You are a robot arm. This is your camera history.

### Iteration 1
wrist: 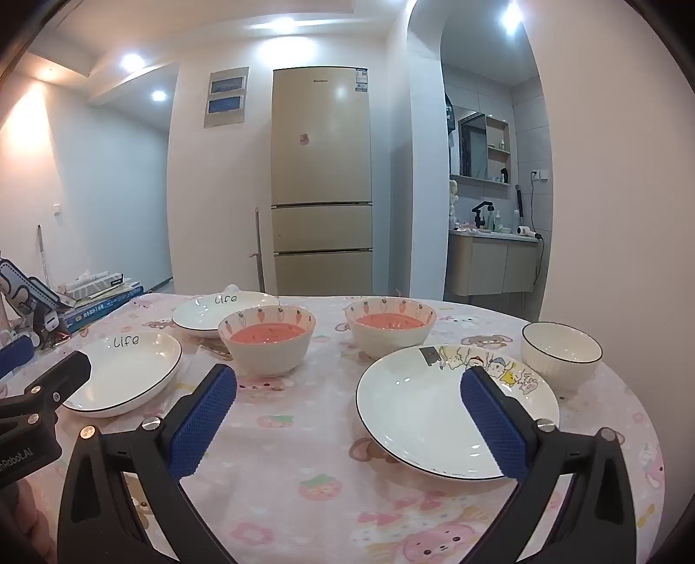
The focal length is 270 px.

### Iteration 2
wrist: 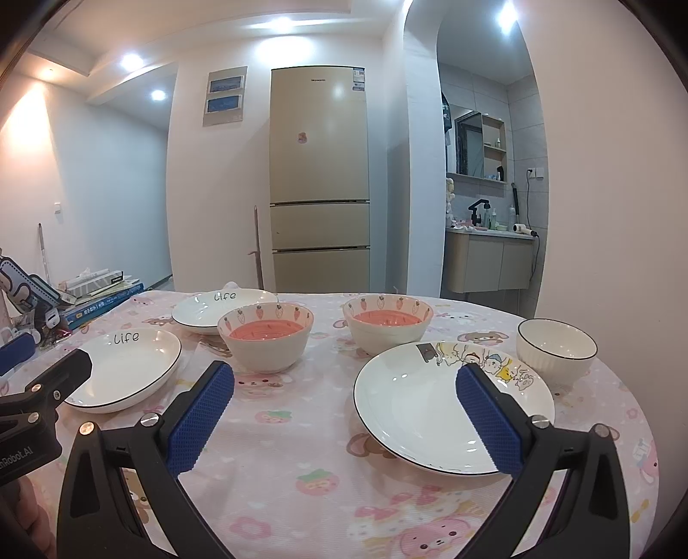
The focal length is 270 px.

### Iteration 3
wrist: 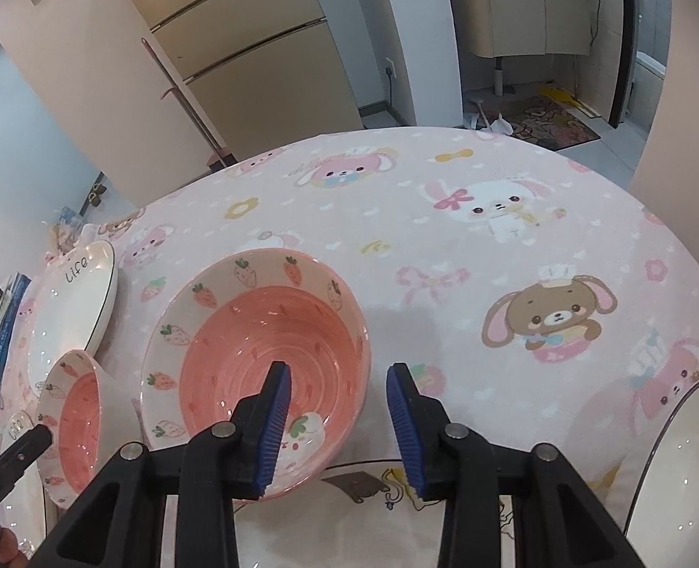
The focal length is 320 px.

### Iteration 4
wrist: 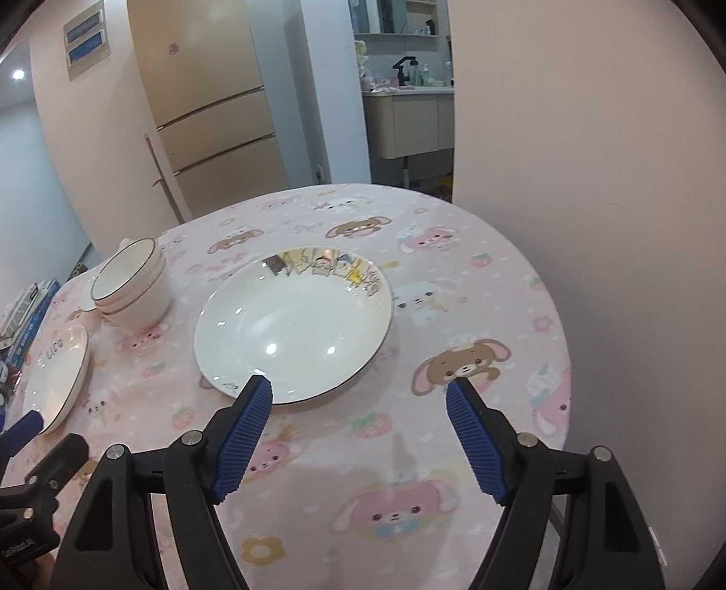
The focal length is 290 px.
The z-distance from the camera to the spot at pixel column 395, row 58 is 148cm.
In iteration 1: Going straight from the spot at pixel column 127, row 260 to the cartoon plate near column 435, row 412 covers 353cm.
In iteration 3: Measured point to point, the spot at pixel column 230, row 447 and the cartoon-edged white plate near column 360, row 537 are 11cm apart.
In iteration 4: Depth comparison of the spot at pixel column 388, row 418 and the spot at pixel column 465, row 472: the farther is the spot at pixel column 388, row 418.
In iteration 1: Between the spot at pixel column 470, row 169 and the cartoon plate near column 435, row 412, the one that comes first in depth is the cartoon plate near column 435, row 412.
